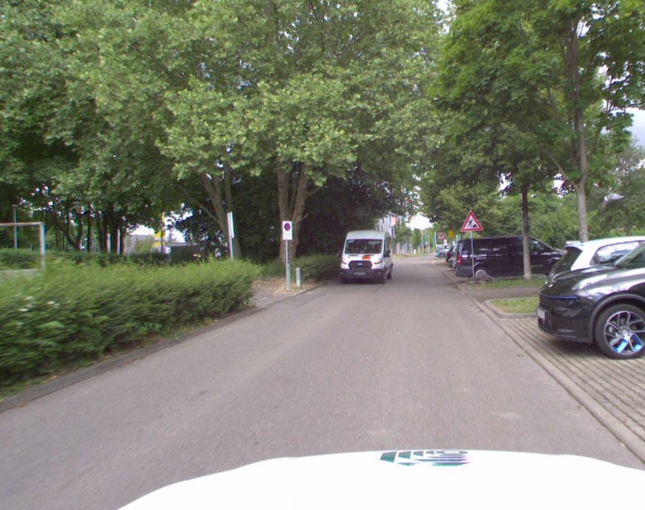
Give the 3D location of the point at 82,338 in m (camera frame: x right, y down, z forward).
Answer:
(-2.92, 1.03, 7.46)

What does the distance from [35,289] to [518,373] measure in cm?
561

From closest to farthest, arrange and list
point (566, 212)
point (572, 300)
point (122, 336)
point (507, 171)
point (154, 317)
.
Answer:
point (572, 300) → point (122, 336) → point (154, 317) → point (507, 171) → point (566, 212)

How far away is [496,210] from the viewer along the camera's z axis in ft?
144

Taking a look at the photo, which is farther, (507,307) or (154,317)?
(507,307)

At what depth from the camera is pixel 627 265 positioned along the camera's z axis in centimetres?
686

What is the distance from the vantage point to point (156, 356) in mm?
8679

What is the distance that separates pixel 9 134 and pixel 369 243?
18.8 meters

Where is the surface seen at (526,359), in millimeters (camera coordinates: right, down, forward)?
(2780, 1399, 6915)

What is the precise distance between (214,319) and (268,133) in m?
8.98

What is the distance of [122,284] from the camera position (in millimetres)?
7970

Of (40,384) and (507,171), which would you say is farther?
(507,171)

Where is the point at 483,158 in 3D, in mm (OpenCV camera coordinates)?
(5239, -3047, 16593)

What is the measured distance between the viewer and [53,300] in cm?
682

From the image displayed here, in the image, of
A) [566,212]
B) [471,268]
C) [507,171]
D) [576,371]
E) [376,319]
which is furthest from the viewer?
[566,212]

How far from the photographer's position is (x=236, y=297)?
505 inches

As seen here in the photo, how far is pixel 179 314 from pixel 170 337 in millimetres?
702

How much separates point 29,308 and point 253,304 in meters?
8.32

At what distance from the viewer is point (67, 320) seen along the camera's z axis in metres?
7.02

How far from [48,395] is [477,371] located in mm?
4818

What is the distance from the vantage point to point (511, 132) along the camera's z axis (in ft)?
54.7

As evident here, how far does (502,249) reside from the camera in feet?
70.2

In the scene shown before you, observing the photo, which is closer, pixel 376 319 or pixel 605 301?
pixel 605 301
